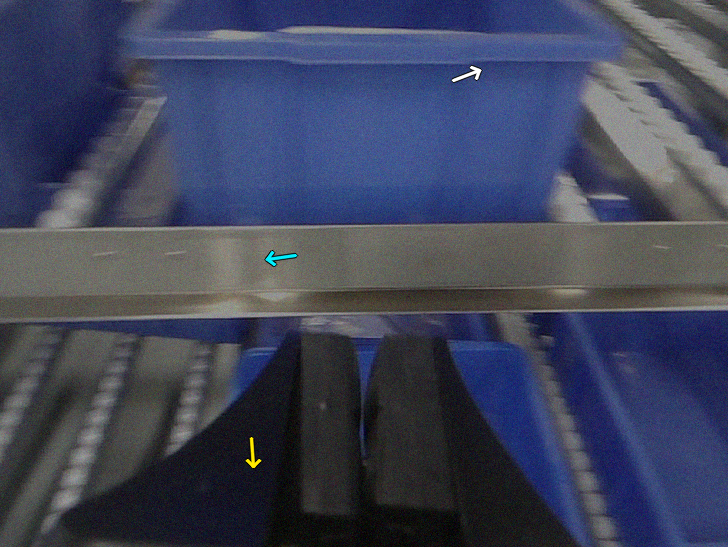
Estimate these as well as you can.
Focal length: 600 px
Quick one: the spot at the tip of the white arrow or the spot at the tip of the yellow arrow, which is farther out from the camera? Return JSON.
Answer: {"value": "spot at the tip of the white arrow"}
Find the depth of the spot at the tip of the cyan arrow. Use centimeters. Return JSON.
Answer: {"value_cm": 54.4}
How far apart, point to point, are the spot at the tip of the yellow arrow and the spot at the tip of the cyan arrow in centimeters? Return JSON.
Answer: {"value_cm": 47.5}
